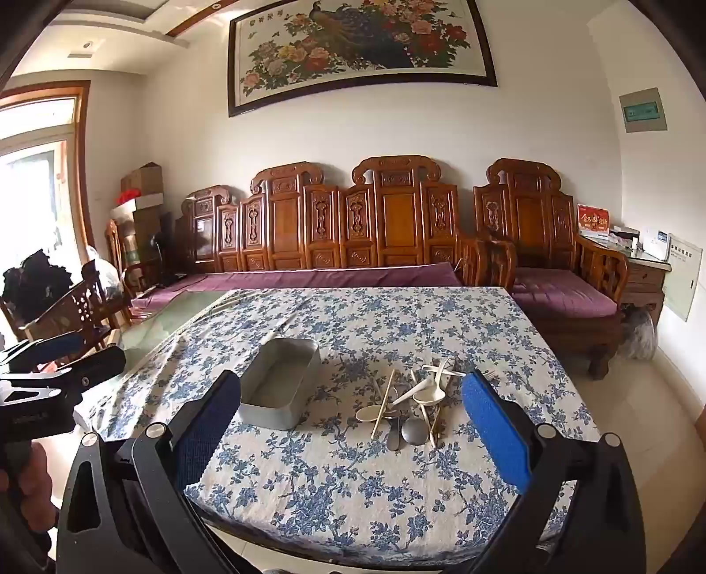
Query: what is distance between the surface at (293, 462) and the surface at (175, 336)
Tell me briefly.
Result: Somewhere around 0.62 m.
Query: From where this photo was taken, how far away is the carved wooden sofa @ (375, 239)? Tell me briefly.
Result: Close to 1.55 m.
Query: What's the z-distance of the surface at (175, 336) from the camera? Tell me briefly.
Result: 0.73 m from the camera.
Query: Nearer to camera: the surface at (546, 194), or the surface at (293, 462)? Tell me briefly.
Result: the surface at (293, 462)
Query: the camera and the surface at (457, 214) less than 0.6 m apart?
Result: No.
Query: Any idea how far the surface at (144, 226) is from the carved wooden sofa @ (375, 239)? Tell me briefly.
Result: It comes to 1.79 m.
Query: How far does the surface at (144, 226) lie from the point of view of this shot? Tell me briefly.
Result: Looks like 1.64 m.
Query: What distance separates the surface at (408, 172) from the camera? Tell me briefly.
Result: 1.43 m.
